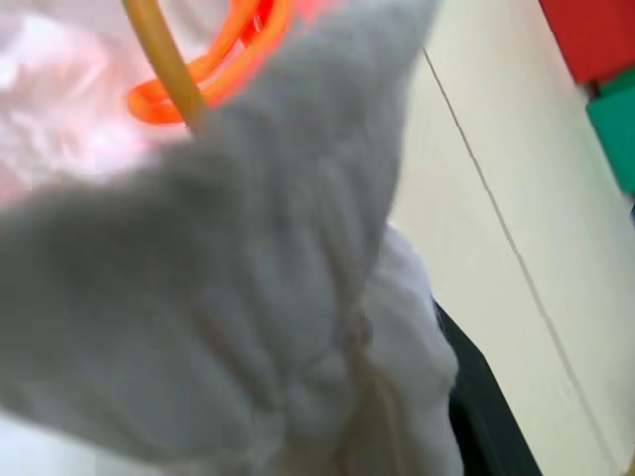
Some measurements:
[request] Give me the depth of pixel (x=502, y=213). I need it in cm. Answer in JSON.
[reply] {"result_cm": 26.5}
[request] Find the distance between pixel (x=190, y=226) and the camera. I need it in cm. Answer in JSON.
[reply] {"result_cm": 7.8}
[request] Which is farther from the spot the photo was taken from, pixel (x=97, y=196) or pixel (x=85, y=103)? Answer in JSON.
[reply] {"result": "pixel (x=85, y=103)"}
